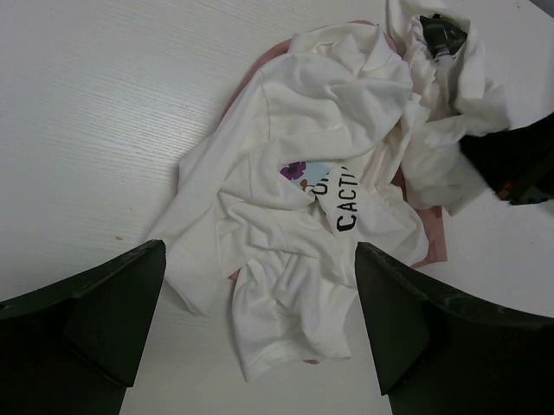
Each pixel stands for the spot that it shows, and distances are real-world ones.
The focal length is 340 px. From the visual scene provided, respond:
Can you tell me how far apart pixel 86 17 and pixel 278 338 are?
37.7cm

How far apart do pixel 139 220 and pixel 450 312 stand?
1.007 feet

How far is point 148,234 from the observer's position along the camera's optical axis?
331 millimetres

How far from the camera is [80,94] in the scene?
30.6 centimetres

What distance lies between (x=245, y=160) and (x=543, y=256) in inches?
23.48

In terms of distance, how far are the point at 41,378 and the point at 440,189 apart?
1.321ft

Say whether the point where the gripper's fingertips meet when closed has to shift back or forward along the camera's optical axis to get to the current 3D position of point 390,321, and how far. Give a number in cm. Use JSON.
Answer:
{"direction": "back", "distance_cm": 4.6}

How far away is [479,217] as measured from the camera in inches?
20.77

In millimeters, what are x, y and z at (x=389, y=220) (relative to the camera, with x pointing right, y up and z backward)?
(124, -10, -353)

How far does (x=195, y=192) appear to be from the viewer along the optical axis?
0.31 metres

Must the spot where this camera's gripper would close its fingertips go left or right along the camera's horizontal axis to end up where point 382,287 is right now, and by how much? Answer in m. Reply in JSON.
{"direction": "right", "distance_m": 0.042}

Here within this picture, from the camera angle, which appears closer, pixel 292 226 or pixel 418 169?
pixel 292 226

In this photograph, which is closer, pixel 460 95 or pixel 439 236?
pixel 460 95

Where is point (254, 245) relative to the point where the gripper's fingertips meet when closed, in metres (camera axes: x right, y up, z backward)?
(-0.010, -0.017, -0.190)

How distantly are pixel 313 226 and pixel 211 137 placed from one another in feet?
0.44

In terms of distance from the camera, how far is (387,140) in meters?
0.36

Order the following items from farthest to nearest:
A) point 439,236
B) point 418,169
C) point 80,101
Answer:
point 439,236 > point 418,169 > point 80,101

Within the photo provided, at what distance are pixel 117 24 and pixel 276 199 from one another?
0.728 feet

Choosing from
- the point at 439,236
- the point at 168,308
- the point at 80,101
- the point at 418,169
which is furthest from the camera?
the point at 439,236

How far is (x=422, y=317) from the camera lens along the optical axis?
8.1 centimetres

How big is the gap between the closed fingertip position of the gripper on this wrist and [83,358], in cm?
7.9

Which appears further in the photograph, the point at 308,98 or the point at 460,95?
the point at 460,95

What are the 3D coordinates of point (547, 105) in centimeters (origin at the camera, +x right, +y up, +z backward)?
(48.5, 18.4, -58.9)

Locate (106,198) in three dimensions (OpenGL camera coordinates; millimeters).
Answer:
(-154, 12, -318)

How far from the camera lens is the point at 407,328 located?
3.59 inches

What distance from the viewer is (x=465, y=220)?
514 mm

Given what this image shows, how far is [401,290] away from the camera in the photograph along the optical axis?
94 mm
